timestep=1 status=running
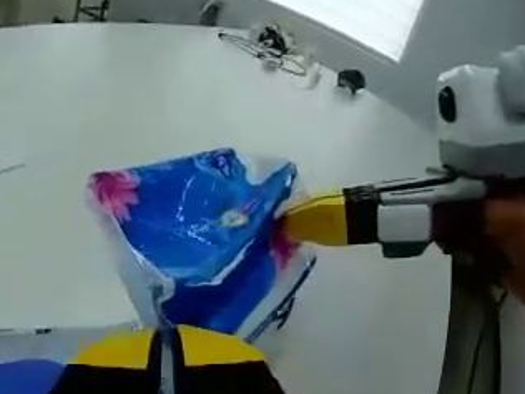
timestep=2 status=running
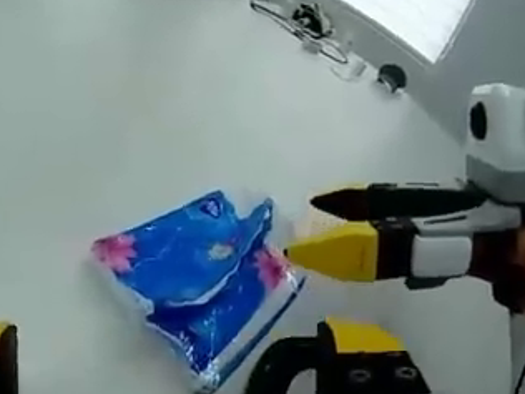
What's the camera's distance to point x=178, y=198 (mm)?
273

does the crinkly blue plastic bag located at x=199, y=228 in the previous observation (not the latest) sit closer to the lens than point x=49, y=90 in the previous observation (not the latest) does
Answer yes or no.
yes

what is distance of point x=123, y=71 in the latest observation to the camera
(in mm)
372

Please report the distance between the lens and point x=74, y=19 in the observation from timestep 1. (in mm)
2511

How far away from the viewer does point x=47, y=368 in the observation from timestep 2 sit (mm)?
137

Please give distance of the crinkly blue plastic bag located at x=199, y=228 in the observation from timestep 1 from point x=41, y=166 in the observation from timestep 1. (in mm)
310

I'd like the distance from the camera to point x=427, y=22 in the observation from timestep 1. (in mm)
1794

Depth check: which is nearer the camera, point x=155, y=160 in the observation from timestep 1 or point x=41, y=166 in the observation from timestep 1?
point x=41, y=166 in the observation from timestep 1

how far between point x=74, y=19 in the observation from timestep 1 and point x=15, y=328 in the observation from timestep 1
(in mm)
3203

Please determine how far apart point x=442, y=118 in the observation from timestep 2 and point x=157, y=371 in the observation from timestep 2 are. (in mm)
2084

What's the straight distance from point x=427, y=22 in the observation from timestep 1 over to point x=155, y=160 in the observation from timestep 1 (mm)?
2040

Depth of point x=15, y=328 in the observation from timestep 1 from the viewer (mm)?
214

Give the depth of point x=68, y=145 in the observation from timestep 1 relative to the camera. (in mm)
418

